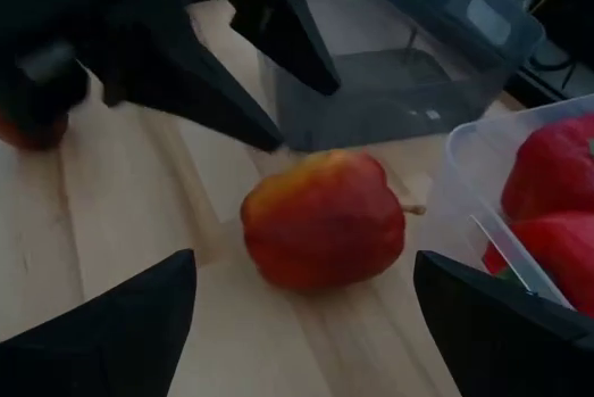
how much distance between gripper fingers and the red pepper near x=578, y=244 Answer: 131 millimetres
